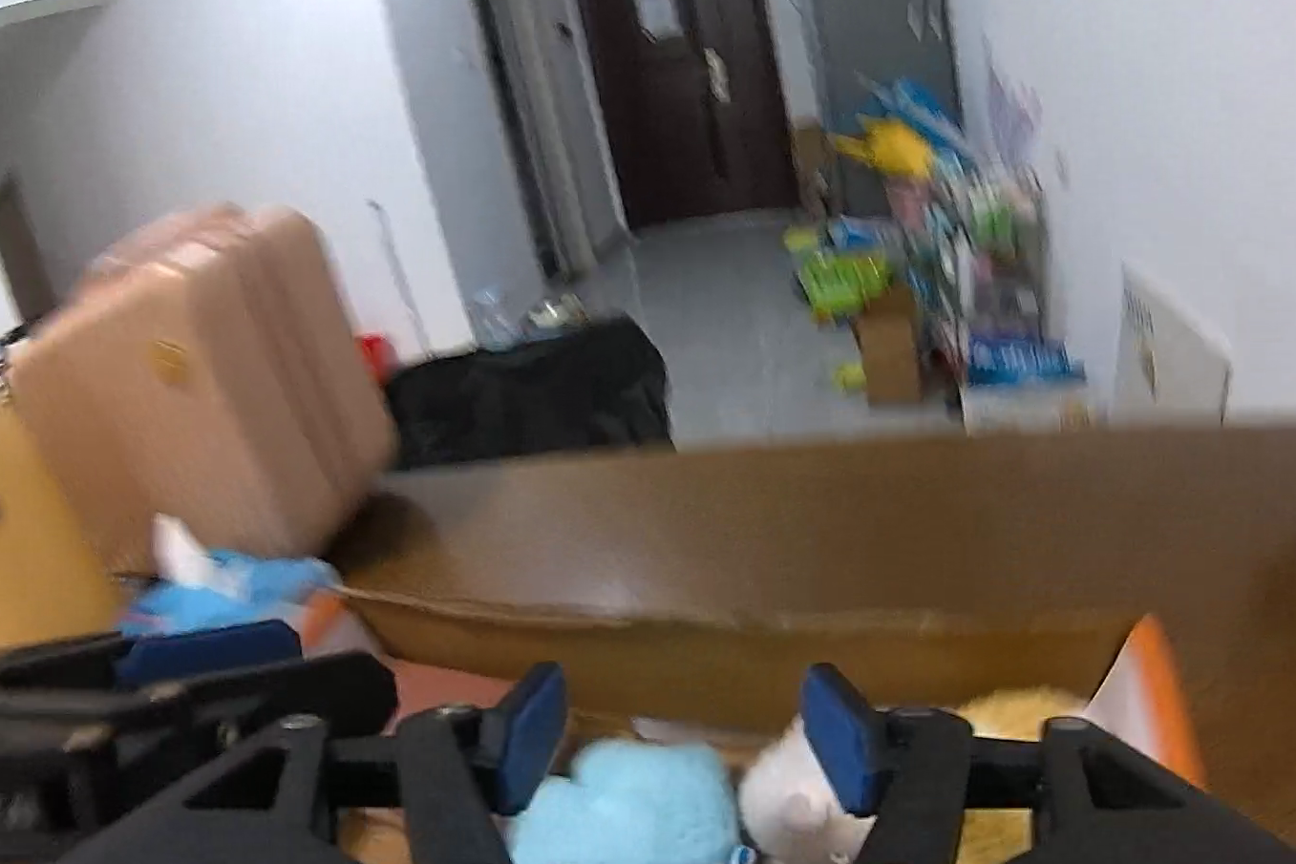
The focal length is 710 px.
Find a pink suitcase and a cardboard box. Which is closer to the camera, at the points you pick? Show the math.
Pink suitcase: at (204, 388), depth ~ 34.4 cm
Cardboard box: at (888, 323), depth ~ 185.2 cm
Depths: 34.4 < 185.2
Answer: pink suitcase
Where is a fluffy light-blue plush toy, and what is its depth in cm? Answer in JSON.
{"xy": [634, 806], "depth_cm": 21.8}
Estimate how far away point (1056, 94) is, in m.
1.244
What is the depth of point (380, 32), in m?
1.946
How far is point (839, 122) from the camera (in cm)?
236.7
